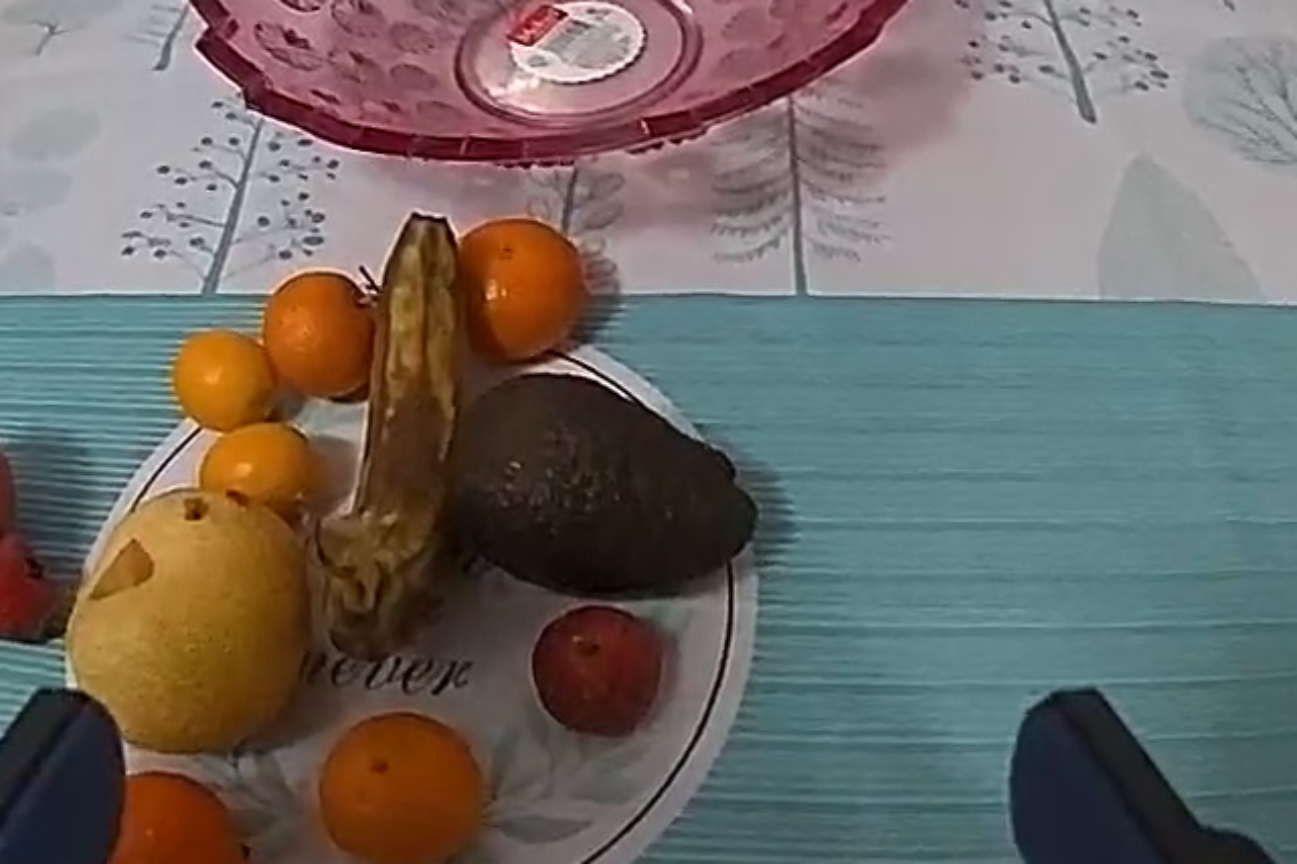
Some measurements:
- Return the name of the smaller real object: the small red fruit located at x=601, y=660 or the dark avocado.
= small red fruit
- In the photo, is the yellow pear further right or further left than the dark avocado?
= left
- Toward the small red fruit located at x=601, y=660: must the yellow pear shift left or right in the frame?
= right
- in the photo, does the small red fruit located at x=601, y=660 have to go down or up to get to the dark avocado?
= up
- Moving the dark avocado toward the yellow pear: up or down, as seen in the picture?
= down
